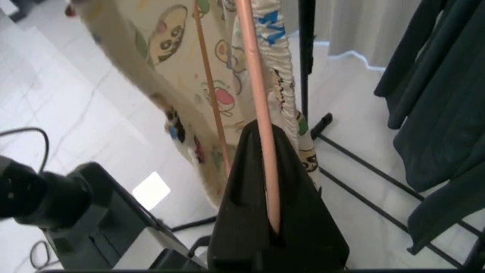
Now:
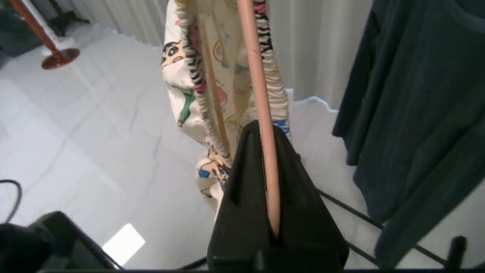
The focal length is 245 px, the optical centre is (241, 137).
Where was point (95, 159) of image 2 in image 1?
[122, 111]
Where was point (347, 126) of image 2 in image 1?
[393, 86]
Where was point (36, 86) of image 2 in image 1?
[62, 35]
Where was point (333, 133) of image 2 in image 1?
[375, 93]
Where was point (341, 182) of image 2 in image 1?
[376, 145]
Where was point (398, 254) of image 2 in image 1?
[441, 226]
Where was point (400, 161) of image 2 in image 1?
[464, 127]
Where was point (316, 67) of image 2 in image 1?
[359, 16]
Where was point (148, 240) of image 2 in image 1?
[174, 189]
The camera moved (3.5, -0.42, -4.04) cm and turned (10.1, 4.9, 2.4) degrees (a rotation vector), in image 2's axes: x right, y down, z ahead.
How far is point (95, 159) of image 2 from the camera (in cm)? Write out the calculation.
Match in image 1: (122, 111)
Lens distortion: small
With the camera's turn undone = (122, 111) rotated by (-10.1, -4.9, -2.4) degrees = (95, 160)
Parallax in y = 160 - 159 = 1 px, too small to triangulate
Depth ≈ 152.1 cm
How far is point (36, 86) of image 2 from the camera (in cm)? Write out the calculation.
Match in image 1: (62, 35)
Lens distortion: small
With the camera's turn undone = (62, 35) rotated by (-10.1, -4.9, -2.4) degrees = (35, 86)
Parallax in x = 35 - 36 = -1 px, too small to triangulate
Depth ≈ 228.3 cm
